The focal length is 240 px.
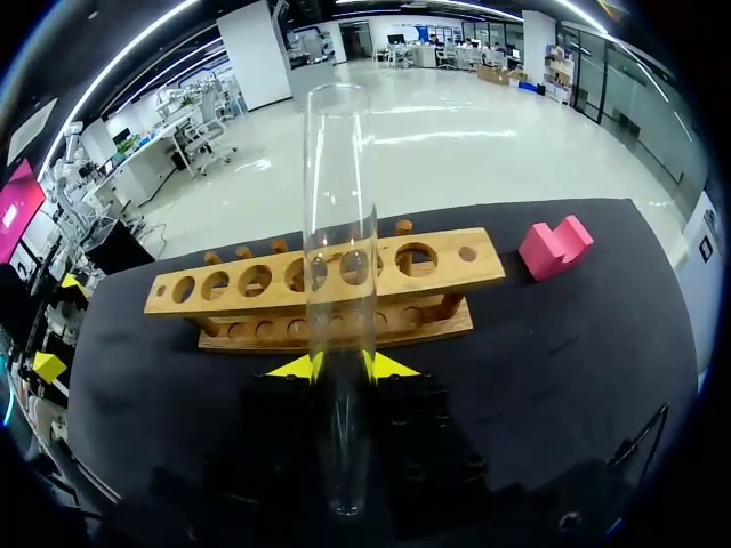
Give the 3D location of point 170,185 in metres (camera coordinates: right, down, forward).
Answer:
(-2.448, -1.093, 2.486)

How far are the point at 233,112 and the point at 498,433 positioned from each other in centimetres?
535.6

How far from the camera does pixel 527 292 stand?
0.588 feet

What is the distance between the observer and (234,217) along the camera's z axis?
165.2 centimetres

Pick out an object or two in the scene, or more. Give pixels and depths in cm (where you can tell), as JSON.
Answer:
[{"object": "wooden holed rack", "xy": [386, 274], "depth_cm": 11.8}, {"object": "clear glass test tube", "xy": [339, 227]}]

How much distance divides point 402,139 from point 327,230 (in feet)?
7.527

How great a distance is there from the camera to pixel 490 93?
9.705 feet

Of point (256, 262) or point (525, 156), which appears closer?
point (256, 262)

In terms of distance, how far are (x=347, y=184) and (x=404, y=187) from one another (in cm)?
159.9

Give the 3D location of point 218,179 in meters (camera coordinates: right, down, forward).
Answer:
(-1.374, -0.896, 2.140)

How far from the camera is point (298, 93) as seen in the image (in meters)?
2.741

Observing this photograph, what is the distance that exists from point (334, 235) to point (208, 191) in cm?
251.0

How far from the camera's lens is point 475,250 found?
11.7 cm

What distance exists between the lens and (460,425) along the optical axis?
0.130 m

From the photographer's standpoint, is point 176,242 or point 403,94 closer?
point 176,242

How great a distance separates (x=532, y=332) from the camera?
157 millimetres

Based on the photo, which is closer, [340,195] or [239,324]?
[340,195]

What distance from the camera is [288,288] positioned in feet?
0.410
